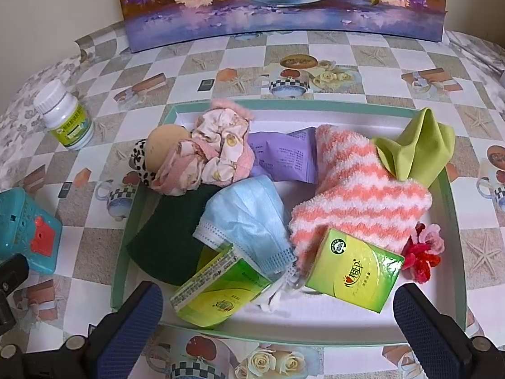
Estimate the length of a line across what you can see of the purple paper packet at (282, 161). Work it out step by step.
Actual size ≈ 4.2 cm
Opposite edges: (281, 133), (283, 180)
Size in pixels = √((283 − 281)² + (180 − 133)²) = 47 px
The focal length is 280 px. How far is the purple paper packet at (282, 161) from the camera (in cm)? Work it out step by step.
Depth = focal length × actual size / size in pixels = 280 × 4.2 / 47 = 25.0 cm
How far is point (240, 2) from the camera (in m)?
0.375
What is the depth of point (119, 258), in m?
0.215
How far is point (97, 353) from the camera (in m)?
0.058
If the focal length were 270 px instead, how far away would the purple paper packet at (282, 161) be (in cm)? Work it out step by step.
Depth = focal length × actual size / size in pixels = 270 × 4.2 / 47 = 24.1 cm
